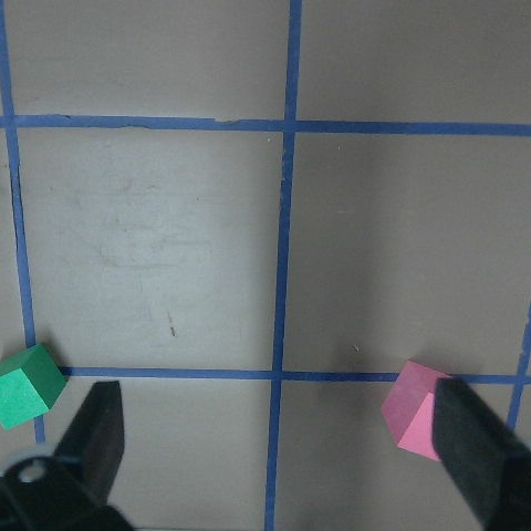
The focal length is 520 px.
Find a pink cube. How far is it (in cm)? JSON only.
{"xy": [406, 408], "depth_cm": 47.1}
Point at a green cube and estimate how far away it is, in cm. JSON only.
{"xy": [21, 389], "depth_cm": 45.5}
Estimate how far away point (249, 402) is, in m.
0.52
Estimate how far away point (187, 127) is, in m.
0.44
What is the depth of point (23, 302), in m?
0.49
